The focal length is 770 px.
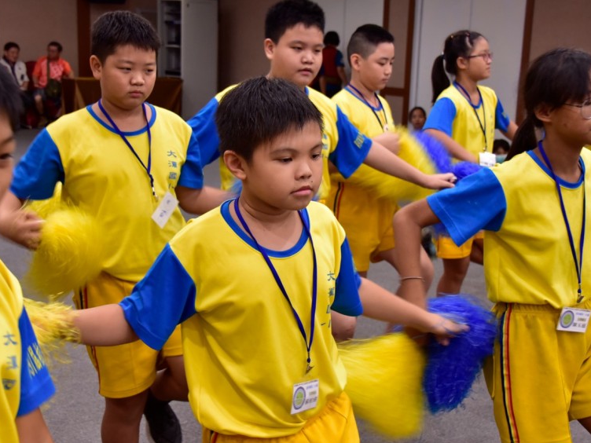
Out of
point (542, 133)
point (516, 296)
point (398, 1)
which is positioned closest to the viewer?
point (516, 296)

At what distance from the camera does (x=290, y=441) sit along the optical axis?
5.00ft

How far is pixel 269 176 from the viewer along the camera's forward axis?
4.87 ft

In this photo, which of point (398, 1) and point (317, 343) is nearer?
point (317, 343)

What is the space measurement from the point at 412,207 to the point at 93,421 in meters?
1.63

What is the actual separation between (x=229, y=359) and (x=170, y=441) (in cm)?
114

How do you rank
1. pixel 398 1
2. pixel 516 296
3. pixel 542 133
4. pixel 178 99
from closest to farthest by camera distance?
1. pixel 516 296
2. pixel 542 133
3. pixel 398 1
4. pixel 178 99

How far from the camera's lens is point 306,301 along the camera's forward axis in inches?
61.0

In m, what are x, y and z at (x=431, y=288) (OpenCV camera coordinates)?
(0.83, 0.41, 4.67)

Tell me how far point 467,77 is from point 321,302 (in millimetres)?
2694

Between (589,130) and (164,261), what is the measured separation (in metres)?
1.09

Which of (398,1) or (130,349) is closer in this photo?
(130,349)

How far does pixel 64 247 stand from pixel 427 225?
0.94 metres

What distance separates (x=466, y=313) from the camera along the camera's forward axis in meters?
1.90

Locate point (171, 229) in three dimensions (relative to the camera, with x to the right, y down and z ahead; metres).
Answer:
(-0.37, 0.02, 2.26)

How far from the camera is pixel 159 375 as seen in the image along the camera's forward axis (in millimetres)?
2334

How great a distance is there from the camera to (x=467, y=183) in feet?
6.39

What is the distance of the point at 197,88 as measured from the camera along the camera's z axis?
13.1 metres

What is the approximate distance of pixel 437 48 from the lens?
33.8 ft

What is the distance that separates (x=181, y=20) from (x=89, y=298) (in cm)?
1112

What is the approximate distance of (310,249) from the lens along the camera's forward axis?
5.18 ft

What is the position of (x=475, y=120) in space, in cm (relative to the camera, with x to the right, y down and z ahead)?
(91, -51, 387)

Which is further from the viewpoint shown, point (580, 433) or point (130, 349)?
point (580, 433)
